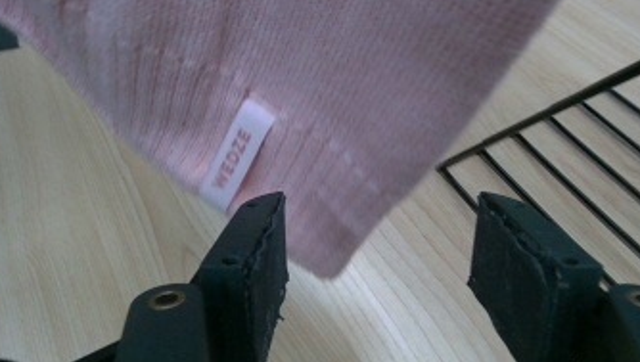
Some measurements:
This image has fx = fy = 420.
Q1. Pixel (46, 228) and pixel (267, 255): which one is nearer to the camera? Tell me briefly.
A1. It's pixel (267, 255).

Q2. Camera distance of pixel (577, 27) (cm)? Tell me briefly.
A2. Roughly 34.7 centimeters.

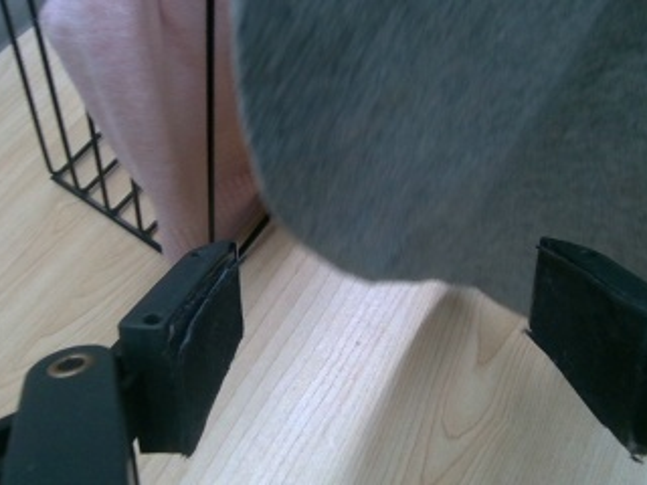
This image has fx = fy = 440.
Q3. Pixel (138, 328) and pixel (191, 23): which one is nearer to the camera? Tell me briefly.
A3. It's pixel (138, 328).

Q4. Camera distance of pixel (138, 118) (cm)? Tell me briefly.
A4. Roughly 18.2 centimeters.

